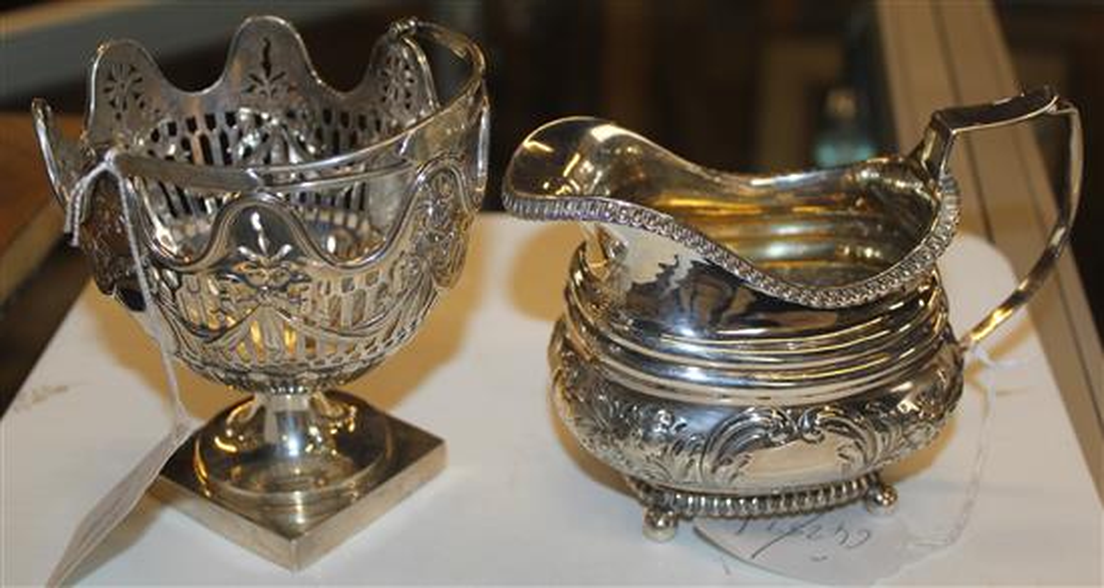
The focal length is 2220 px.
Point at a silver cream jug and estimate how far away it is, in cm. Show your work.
Position in the image: (761, 314)
Opposite edges: (553, 342), (1050, 269)
Size in the image = √((1050 − 553)² + (342 − 269)²) = 502 px
True size ≈ 11.4 cm
Depth = focal length × true size / size in the image = 2220 × 11.4 / 502 = 50.4 cm
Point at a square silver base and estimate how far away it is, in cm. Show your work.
Position in the image: (324, 530)
Opposite edges: (161, 500), (442, 468)
Size in the image = √((442 − 161)² + (500 − 468)²) = 283 px
True size ≈ 6.7 cm
Depth = focal length × true size / size in the image = 2220 × 6.7 / 283 = 52.6 cm
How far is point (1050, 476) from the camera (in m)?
0.54
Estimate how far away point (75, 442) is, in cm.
55.8
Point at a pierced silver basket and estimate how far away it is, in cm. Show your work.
Position in the image: (282, 255)
Opposite edges: (261, 19), (306, 560)
Size in the image = √((306 − 261)² + (560 − 19)²) = 543 px
True size ≈ 12.7 cm
Depth = focal length × true size / size in the image = 2220 × 12.7 / 543 = 51.9 cm
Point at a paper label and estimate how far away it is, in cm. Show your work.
Position in the image: (119, 502)
Opposite edges: (47, 584), (191, 420)
Size in the image = √((191 − 47)² + (584 − 420)²) = 218 px
True size ≈ 5.0 cm
Depth = focal length × true size / size in the image = 2220 × 5.0 / 218 = 50.9 cm
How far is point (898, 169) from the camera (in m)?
0.54
